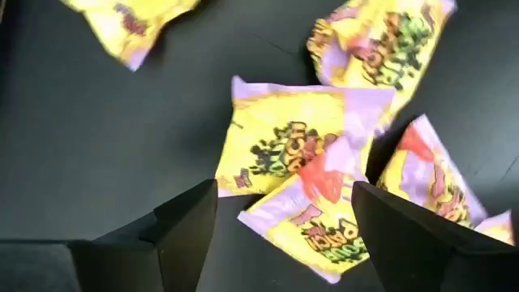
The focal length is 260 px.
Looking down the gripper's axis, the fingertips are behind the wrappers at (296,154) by 3 cm.
